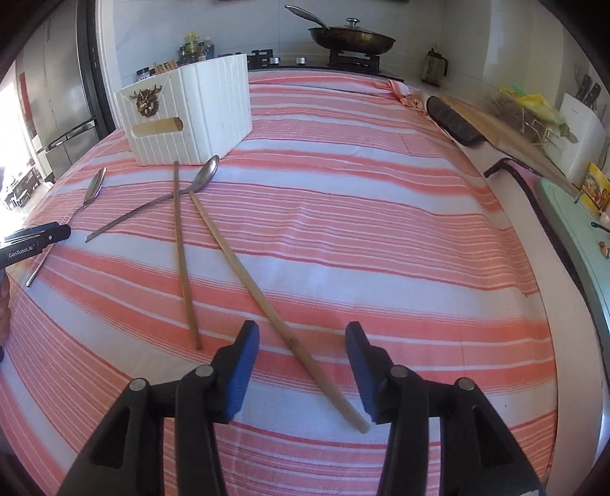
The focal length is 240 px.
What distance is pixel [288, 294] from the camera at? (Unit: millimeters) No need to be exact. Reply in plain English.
Estimated at 146 millimetres.
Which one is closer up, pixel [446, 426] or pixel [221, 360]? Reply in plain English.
Pixel [446, 426], it seems.
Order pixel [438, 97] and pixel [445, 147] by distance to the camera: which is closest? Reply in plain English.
Should be pixel [445, 147].
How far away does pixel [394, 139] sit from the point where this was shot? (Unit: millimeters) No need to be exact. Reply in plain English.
It's about 291 millimetres away.
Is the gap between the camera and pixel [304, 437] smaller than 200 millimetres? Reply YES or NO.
YES
